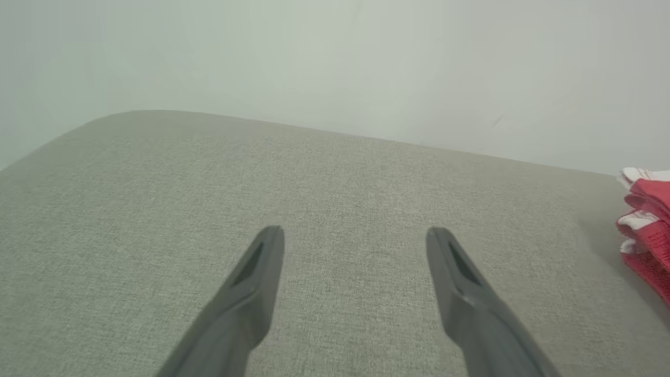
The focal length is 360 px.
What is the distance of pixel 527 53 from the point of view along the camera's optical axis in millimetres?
570

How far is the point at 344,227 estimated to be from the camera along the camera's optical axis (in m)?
0.27

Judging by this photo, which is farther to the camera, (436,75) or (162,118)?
(436,75)

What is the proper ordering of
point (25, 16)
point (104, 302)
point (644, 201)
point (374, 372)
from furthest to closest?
point (25, 16)
point (644, 201)
point (104, 302)
point (374, 372)

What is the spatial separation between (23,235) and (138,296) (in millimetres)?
114

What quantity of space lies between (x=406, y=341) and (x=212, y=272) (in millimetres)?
130

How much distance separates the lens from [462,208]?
31.3 cm

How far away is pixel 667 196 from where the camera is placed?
0.792 feet

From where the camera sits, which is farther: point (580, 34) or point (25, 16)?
point (25, 16)

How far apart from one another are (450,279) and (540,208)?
0.30 m

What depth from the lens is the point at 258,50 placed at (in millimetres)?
613

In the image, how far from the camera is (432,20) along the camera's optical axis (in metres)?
0.56

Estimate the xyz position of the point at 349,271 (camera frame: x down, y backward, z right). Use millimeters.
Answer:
(56, -236, 10)

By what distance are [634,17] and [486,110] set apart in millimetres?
245

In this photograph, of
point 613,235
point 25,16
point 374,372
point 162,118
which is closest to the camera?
point 374,372

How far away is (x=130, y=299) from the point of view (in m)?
0.21

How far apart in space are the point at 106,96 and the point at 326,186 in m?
0.57

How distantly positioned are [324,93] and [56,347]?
53.6 cm

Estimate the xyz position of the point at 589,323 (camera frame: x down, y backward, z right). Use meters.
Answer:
(0.089, -0.216, 0.168)

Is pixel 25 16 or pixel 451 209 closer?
pixel 451 209

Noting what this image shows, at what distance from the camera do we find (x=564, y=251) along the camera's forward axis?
0.899ft

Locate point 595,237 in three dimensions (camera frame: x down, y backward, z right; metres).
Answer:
(0.042, -0.296, 0.230)

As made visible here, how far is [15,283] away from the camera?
0.21 meters
